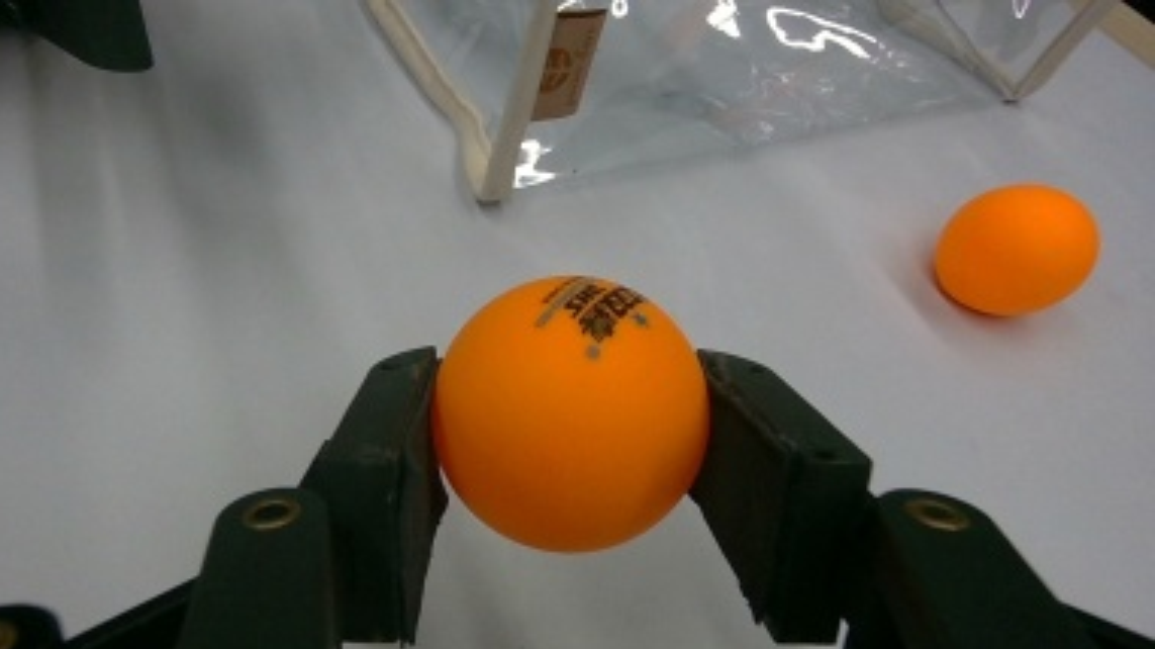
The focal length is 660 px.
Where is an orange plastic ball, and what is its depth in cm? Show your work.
Position in the image: (1020, 247)
Opposite edges: (1017, 186), (1017, 313)
Size in pixels = 313 - 186 = 127 px
Actual size: about 3.8 cm
Depth = focal length * actual size / size in pixels = 660 * 3.8 / 127 = 19.7 cm
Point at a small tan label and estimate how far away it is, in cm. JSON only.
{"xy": [577, 31], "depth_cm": 17.0}
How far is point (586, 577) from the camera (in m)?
0.15
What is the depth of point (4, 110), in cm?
20.7
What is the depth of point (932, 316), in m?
0.21
